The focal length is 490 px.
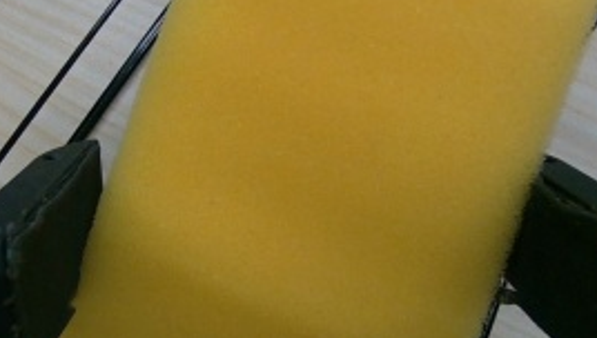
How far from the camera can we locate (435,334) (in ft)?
0.28

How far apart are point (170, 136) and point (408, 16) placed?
44mm

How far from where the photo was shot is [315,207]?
0.08 m

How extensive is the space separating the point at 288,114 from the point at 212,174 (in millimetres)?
16

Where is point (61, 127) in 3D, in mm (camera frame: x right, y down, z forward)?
(-87, -15, 169)

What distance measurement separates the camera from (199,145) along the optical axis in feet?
0.26

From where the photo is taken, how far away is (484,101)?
81 mm

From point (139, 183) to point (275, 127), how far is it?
2.5 cm

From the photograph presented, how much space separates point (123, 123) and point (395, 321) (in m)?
0.13

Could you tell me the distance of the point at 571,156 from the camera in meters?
0.18

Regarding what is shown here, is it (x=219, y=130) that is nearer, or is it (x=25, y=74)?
(x=219, y=130)

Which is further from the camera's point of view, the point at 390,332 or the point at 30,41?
the point at 30,41

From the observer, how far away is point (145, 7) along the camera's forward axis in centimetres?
18.4

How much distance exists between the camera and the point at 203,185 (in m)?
0.08

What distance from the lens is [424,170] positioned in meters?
0.08

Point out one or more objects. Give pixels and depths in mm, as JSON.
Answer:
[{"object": "sponge", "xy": [333, 138], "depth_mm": 81}]

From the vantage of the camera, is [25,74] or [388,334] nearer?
[388,334]

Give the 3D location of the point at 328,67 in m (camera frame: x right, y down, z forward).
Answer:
(0.005, -0.017, 0.080)
